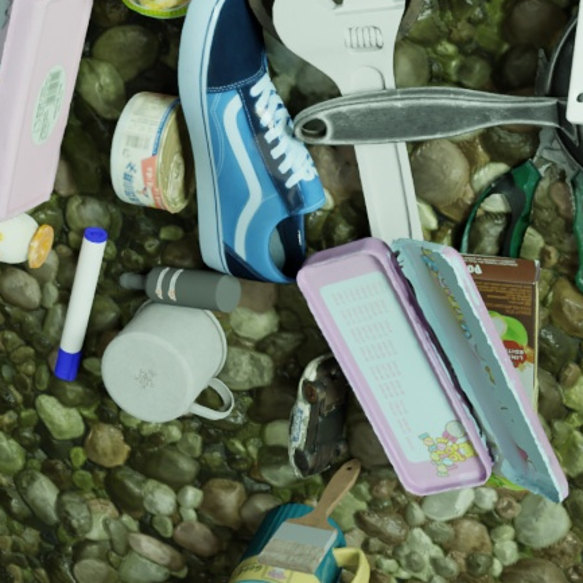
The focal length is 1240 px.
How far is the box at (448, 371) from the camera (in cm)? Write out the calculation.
Edge pixels: (306, 261), (564, 499)
Physical span ≈ 24.9 cm
Apparent span = sqrt((564 - 306)^2 + (499 - 261)^2) = 351 px
Depth = focal length * physical span / apparent span = 1240 * 24.9 / 351 = 88.0 cm
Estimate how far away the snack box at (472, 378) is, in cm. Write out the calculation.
Edge pixels: (426, 242), (536, 489)
Physical span ≈ 20.1 cm
Apparent span = sqrt((536 - 426)^2 + (489 - 242)^2) = 270 px
Depth = focal length * physical span / apparent span = 1240 * 20.1 / 270 = 92.3 cm
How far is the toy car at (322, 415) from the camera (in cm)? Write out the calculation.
Edge pixels: (321, 354), (315, 475)
Physical span ≈ 9.6 cm
Apparent span = sqrt((321 - 315)^2 + (475 - 354)^2) = 121 px
Depth = focal length * physical span / apparent span = 1240 * 9.6 / 121 = 98.4 cm
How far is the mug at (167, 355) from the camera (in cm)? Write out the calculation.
Edge pixels: (101, 360), (226, 360)
Physical span ≈ 10.0 cm
Apparent span = 226 - 101 = 125 px
Depth = focal length * physical span / apparent span = 1240 * 10.0 / 125 = 99.2 cm
